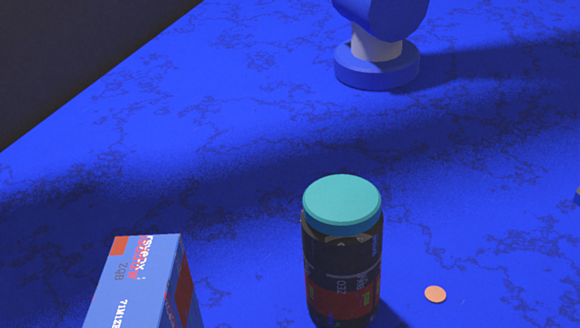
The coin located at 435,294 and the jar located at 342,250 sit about 13.8 cm from each other.
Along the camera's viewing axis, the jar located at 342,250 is 40.8 cm out.
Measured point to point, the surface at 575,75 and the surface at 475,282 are 45.0 cm apart.
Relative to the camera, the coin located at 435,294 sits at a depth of 49.6 cm.
